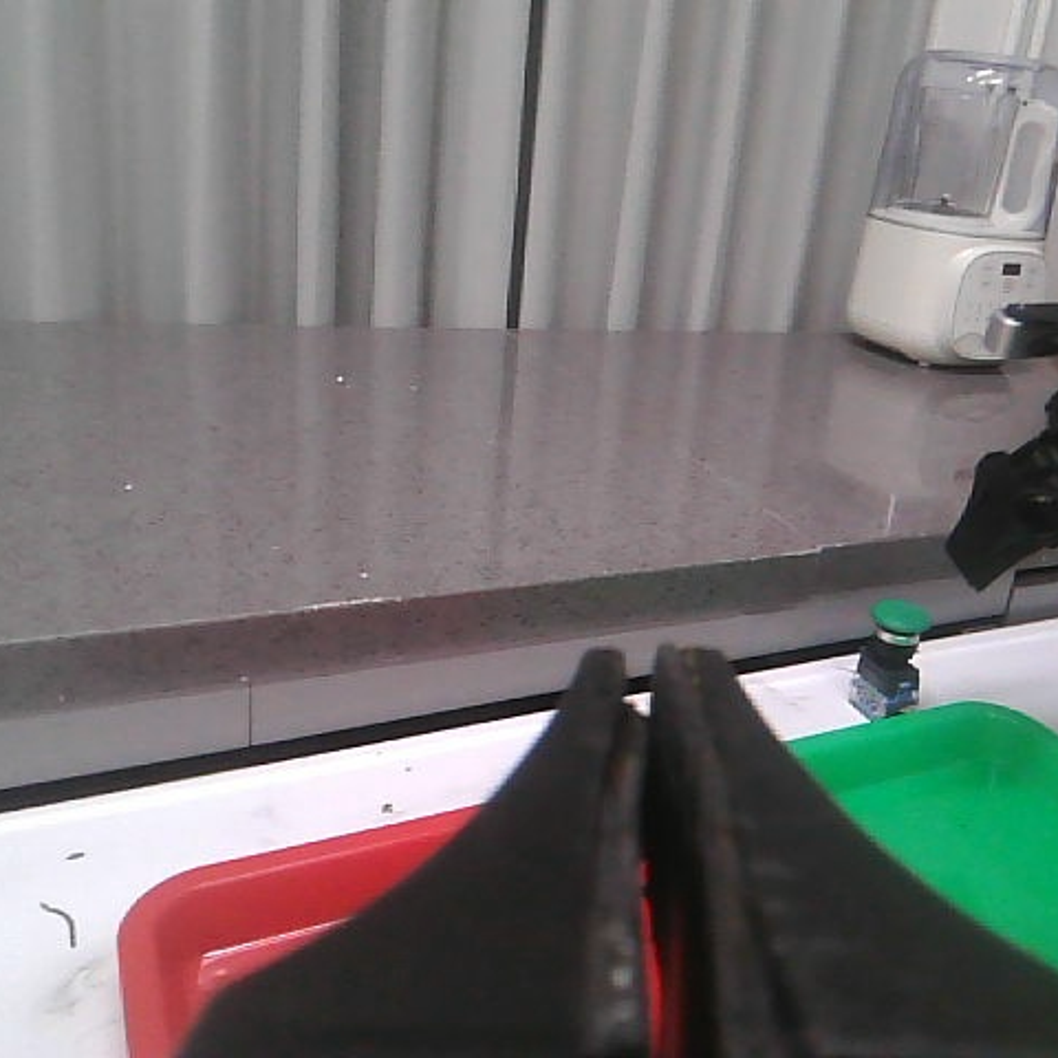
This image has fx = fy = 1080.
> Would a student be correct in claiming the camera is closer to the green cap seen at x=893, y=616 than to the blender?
yes
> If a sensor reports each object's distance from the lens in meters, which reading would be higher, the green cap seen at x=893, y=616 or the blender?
the blender
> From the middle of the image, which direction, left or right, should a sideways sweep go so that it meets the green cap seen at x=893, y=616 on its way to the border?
right
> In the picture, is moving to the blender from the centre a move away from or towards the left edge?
away from
